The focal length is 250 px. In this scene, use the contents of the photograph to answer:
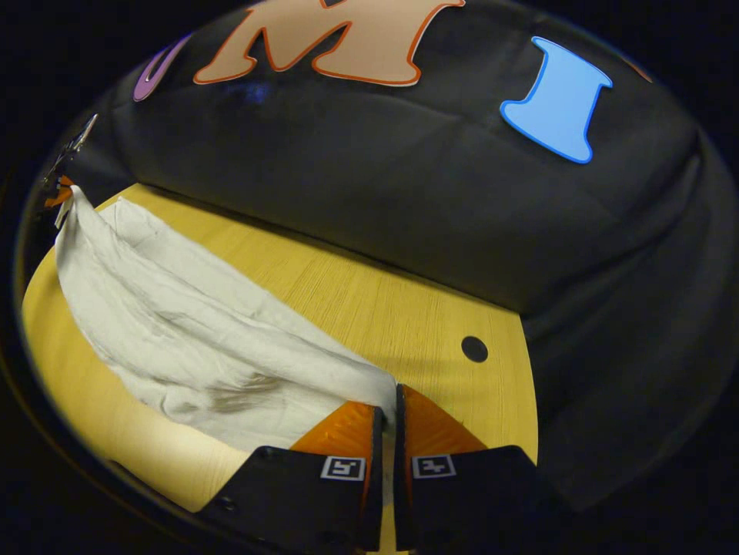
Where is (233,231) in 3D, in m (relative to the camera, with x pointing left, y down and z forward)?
(0.256, -0.098, 0.405)

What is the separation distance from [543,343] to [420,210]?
0.430 m

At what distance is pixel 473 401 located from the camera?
0.950 feet

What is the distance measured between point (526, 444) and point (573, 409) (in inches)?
6.89

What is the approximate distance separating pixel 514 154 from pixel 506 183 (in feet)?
0.158

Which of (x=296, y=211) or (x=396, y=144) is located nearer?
(x=396, y=144)

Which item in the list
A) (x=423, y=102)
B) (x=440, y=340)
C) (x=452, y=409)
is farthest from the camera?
(x=440, y=340)

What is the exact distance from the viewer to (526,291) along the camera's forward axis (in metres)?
0.409

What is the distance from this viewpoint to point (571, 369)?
34.7 cm

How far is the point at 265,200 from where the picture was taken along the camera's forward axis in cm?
36.0

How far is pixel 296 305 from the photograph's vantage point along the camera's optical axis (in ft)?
1.120

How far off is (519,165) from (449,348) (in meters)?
0.319

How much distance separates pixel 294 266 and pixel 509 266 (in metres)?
0.365

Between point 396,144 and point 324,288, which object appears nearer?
point 396,144

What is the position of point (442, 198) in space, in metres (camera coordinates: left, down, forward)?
(-0.097, -0.122, 0.308)

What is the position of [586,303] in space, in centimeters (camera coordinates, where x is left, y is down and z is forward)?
(-44.1, 5.7, 35.4)

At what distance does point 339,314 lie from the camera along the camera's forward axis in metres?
0.353

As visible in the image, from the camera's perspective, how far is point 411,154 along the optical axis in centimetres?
26.8

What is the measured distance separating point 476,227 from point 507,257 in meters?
0.088

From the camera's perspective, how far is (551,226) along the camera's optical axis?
11.56 inches

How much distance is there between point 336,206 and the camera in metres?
0.349

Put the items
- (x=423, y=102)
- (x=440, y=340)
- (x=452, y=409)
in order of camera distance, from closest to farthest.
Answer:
(x=423, y=102), (x=452, y=409), (x=440, y=340)

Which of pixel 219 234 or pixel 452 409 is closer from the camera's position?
pixel 452 409
